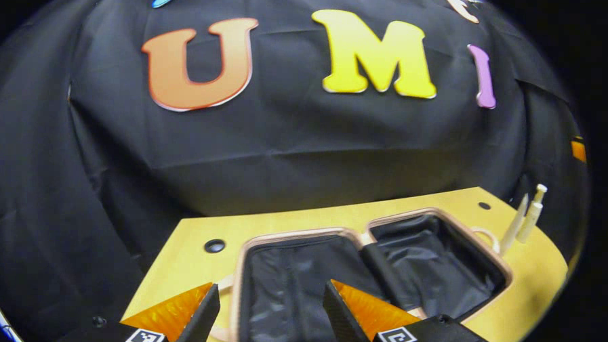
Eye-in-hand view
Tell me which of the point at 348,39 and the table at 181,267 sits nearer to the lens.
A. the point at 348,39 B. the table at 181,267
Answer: B
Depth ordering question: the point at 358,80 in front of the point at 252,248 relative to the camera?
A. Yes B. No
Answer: B
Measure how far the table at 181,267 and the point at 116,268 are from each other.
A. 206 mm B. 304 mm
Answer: B
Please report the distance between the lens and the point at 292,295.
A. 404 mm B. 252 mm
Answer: B
